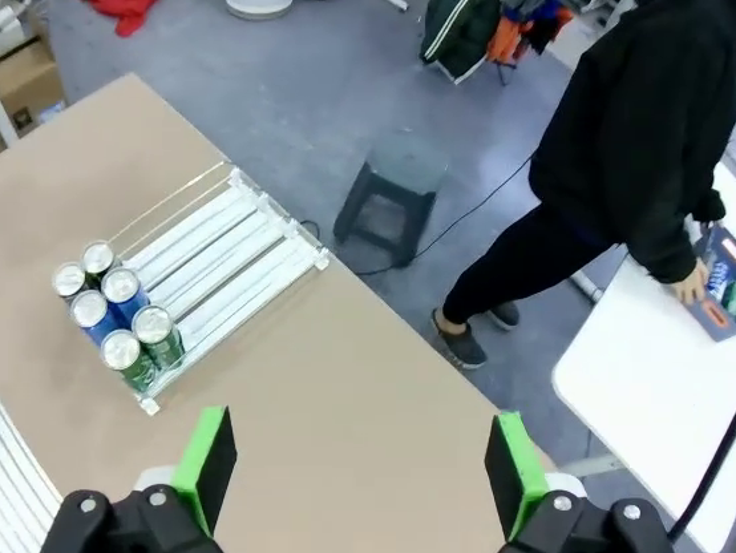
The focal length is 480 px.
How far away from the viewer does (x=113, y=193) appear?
786mm

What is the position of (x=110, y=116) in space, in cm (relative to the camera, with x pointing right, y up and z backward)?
(-53.8, 34.1, -86.7)

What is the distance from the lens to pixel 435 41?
211.7cm

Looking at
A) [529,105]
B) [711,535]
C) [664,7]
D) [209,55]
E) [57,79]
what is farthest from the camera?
[529,105]

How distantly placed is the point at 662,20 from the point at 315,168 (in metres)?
1.594

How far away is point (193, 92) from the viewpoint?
2.065 m

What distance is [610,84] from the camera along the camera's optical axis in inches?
27.47

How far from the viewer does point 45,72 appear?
5.008ft

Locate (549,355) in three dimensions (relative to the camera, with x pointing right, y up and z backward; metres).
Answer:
(0.742, -0.319, -1.840)

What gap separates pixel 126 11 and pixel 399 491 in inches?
110.32

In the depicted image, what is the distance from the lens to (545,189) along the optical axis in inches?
38.33

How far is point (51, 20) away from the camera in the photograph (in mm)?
2160

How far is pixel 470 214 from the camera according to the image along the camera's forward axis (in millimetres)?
2054

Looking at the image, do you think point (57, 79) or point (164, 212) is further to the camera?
point (57, 79)

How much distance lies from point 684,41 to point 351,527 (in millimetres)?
876

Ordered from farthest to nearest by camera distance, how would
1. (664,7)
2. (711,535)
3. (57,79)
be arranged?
1. (57,79)
2. (711,535)
3. (664,7)

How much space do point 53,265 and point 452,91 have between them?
2.218 meters

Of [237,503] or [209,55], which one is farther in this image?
[209,55]

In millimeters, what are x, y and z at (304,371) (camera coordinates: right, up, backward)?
(-96, -144, -713)

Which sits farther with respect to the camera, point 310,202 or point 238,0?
point 238,0

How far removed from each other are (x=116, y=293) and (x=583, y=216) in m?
0.867

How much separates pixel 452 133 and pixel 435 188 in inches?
33.82

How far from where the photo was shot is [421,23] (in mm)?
2676
